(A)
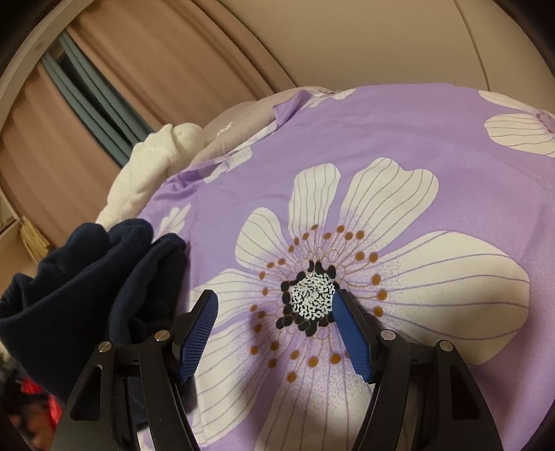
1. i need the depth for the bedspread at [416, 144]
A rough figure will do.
0.13 m
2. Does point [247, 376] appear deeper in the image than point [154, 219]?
No
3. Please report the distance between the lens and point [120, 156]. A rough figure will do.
1.01 m
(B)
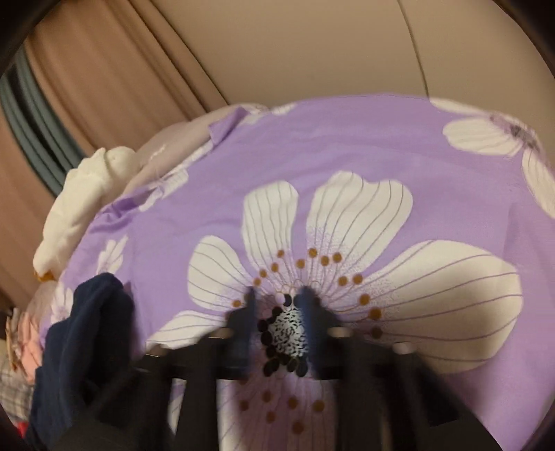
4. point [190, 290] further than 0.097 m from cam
Yes
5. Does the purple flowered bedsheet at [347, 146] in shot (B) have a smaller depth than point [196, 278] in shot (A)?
Yes
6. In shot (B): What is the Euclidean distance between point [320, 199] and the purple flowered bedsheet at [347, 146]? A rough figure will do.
0.07 m
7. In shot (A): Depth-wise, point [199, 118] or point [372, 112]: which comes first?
Point [372, 112]
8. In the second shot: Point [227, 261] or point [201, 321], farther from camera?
Point [227, 261]
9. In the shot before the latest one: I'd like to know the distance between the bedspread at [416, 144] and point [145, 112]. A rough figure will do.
1.37 m
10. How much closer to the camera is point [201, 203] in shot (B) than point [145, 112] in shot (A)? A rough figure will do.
0.69 m
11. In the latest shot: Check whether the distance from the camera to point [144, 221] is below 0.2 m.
No
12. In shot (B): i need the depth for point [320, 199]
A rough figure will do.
0.14 m
